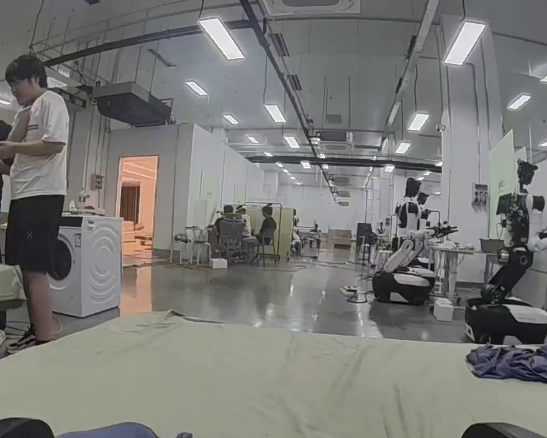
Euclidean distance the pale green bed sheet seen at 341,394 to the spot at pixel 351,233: 25.4 feet.
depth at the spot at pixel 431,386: 2.4 feet.
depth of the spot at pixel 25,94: 5.4 feet.
